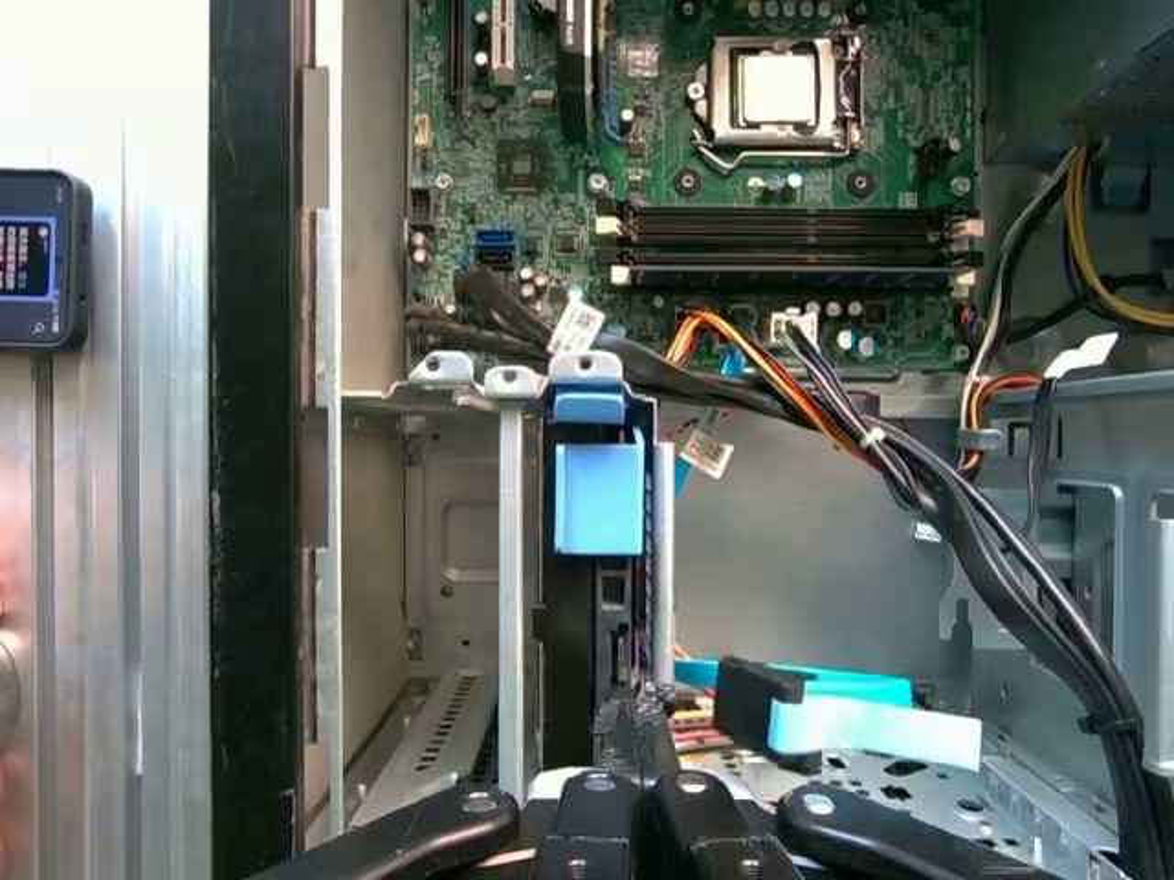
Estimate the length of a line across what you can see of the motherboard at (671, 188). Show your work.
Physical size ≈ 23.9 cm
Edges: (411, 188), (973, 188)
Size in pixels = 973 − 411 = 562 px
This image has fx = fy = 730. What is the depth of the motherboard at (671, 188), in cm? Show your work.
Distance from the camera = focal length × physical size ÷ size in pixels = 730 × 23.9 ÷ 562 = 31.0 cm
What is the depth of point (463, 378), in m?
0.172
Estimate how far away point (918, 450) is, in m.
0.257
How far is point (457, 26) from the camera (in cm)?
30.2
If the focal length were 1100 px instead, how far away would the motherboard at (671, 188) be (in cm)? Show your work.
Distance from the camera = focal length × physical size ÷ size in pixels = 1100 × 23.9 ÷ 562 = 46.8 cm
